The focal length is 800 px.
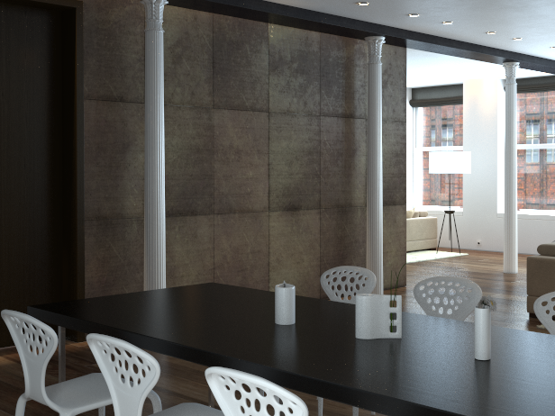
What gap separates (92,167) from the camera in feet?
21.9

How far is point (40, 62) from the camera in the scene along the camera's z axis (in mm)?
6580

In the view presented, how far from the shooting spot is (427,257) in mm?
12775

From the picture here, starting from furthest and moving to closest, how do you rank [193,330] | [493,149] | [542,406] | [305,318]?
[493,149] > [305,318] > [193,330] > [542,406]

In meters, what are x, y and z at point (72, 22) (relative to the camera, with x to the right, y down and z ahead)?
(-1.68, -1.53, 6.57)

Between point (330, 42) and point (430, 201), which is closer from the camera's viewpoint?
point (330, 42)

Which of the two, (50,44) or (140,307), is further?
(50,44)

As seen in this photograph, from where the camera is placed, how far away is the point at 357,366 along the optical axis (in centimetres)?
280

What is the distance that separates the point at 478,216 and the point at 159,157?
8.52m

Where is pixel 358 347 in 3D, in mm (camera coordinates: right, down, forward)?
(313, 539, 3108)

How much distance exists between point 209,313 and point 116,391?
93 centimetres

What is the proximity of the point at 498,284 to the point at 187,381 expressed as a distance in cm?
559

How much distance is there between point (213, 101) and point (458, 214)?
784 cm

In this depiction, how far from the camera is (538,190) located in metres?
13.5

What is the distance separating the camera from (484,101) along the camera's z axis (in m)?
13.8

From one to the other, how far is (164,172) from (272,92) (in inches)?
69.3

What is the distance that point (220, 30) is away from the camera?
7575mm

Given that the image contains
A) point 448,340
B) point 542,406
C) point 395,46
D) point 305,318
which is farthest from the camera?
point 395,46

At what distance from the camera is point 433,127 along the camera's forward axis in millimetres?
15032

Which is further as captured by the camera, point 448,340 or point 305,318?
point 305,318

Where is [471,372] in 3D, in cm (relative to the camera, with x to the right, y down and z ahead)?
(66, 56, 271)

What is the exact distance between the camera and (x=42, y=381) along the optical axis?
337cm

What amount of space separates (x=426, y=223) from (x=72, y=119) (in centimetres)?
843
